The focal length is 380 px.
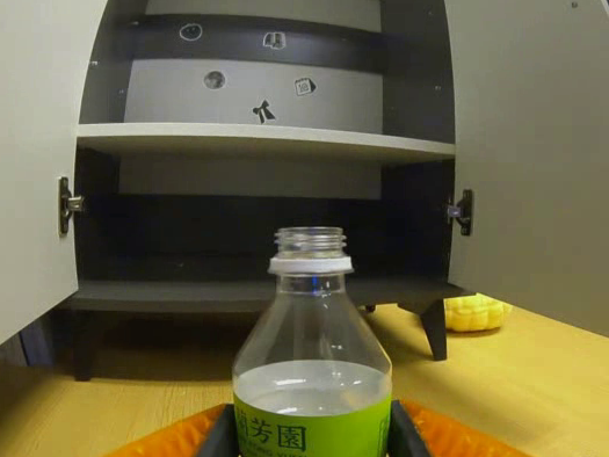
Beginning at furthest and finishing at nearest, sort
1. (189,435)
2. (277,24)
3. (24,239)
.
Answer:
(277,24) → (24,239) → (189,435)

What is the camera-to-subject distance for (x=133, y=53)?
568 mm

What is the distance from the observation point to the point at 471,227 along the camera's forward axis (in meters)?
0.415

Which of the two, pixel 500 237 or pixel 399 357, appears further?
pixel 399 357

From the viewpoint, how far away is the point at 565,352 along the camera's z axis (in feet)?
1.558

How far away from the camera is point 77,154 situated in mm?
360

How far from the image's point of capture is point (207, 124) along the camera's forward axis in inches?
14.30

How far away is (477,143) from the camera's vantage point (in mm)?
401

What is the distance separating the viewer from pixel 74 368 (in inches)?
14.81

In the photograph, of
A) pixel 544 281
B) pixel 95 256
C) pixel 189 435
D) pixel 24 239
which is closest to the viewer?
pixel 189 435

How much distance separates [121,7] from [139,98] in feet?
0.686

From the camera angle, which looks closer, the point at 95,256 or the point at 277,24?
the point at 95,256

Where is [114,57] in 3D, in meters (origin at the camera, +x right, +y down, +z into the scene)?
(-0.290, -0.297, 0.455)

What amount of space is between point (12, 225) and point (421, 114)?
577 millimetres

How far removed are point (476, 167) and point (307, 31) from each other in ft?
1.598

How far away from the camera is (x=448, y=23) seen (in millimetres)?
434

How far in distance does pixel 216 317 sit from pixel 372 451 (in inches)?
22.48

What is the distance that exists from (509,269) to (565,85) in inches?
8.90

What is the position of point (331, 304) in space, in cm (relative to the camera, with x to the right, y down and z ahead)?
(0.9, 3.0, 12.5)

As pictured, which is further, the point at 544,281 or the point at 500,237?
the point at 500,237

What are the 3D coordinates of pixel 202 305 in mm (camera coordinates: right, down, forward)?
(-108, 92, 372)

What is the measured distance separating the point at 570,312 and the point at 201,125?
422 mm

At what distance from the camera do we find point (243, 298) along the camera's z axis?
391 millimetres
